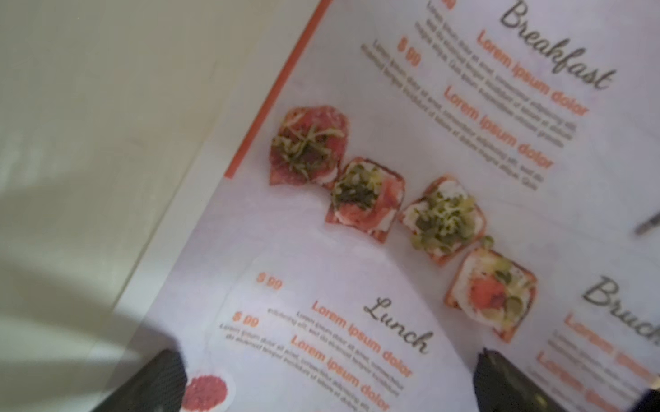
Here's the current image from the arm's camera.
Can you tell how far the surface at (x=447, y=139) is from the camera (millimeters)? 93 mm.
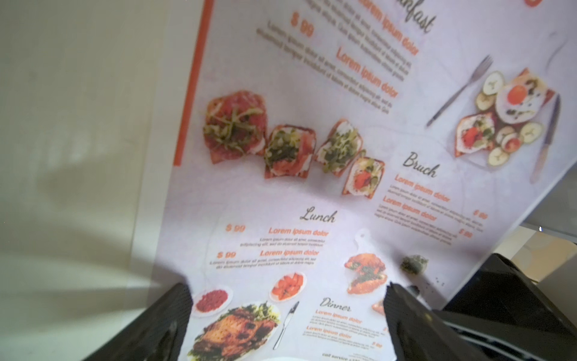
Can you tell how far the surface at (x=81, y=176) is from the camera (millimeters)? 61 mm.
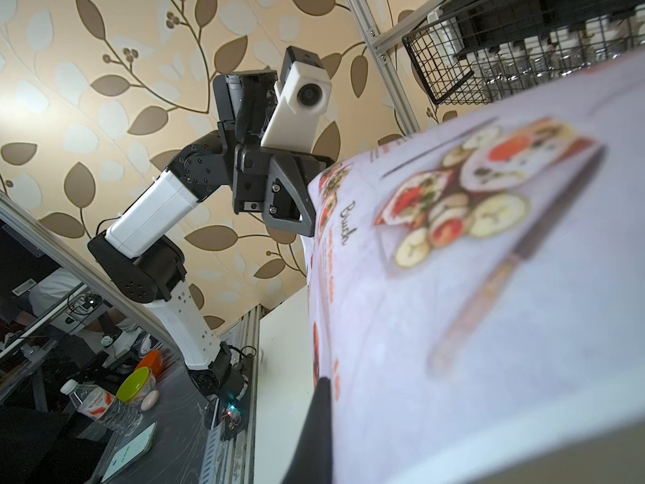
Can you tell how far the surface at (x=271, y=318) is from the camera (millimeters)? 865 mm.
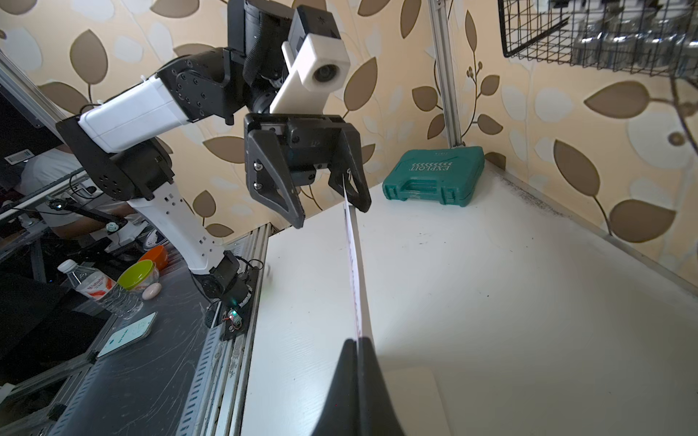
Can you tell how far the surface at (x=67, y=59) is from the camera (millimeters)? 615 mm.
